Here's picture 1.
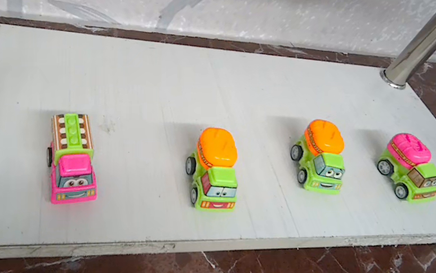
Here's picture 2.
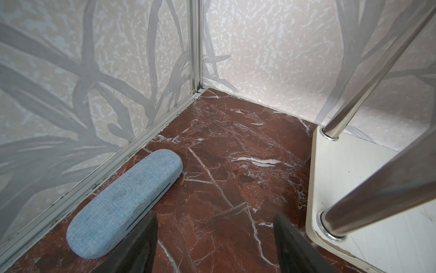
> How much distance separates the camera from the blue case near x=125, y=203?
Approx. 19.7cm
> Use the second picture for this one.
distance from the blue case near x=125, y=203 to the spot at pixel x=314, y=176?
Approx. 25.5cm
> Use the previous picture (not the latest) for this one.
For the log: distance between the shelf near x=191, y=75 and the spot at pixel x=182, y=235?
Approx. 15.8cm
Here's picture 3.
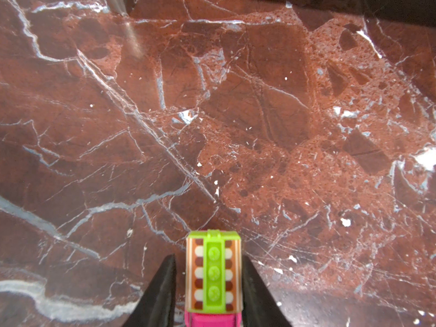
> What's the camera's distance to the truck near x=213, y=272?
Approx. 8.0cm
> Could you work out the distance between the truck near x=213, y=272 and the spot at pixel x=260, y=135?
Approx. 8.5cm
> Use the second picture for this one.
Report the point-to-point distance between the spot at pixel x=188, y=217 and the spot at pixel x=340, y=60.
Approx. 43.1cm
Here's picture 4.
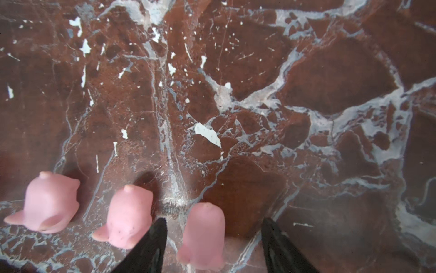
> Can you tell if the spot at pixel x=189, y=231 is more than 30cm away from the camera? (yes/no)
No
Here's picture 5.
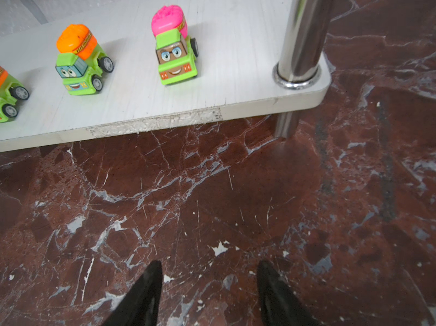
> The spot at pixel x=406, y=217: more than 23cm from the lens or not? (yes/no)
No
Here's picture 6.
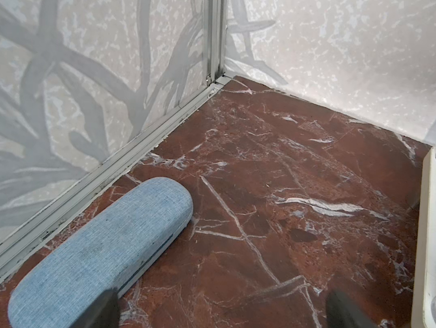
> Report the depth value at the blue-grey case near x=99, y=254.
Approx. 22.2cm
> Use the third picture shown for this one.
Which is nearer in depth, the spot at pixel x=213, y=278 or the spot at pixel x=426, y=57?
The spot at pixel x=213, y=278
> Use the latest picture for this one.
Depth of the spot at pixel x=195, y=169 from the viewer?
Approx. 33.8cm
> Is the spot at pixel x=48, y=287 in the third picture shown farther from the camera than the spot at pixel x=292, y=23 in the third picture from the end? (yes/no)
No
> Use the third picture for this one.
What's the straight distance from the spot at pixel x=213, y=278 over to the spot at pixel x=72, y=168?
Approx. 10.8cm
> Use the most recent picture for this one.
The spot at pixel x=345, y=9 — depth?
Approx. 38.2cm
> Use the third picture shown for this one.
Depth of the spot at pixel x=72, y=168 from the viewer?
Approx. 11.4cm
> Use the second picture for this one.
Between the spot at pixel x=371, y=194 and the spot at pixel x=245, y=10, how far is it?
Approx. 40.9cm
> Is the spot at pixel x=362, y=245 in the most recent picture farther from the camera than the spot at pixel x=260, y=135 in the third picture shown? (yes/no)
Yes
